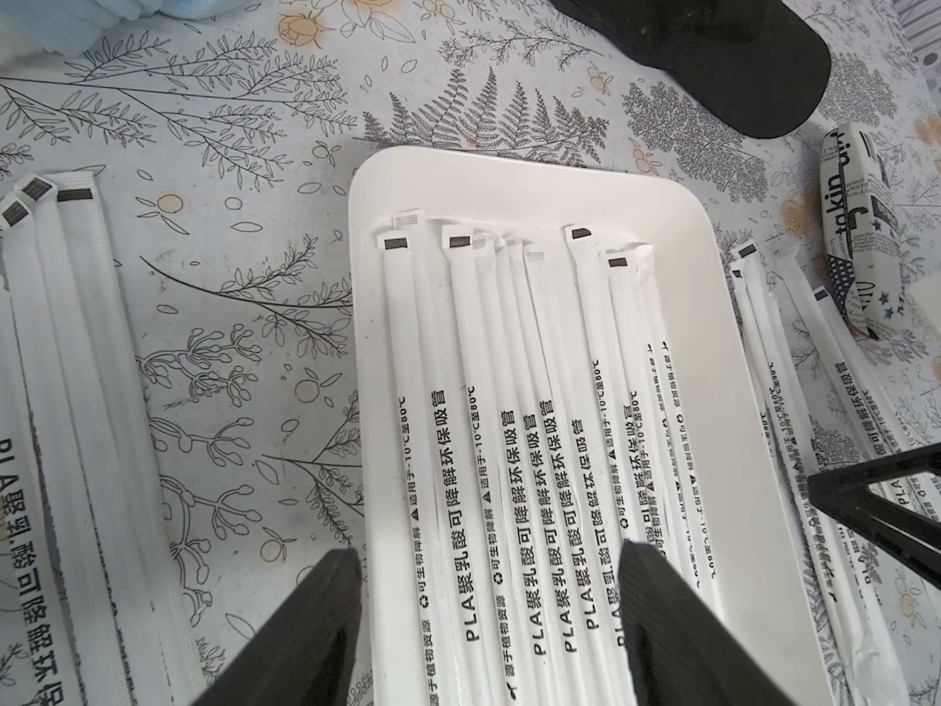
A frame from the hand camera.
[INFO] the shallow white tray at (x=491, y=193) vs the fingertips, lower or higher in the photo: higher
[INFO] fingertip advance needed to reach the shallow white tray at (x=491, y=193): 154 millimeters
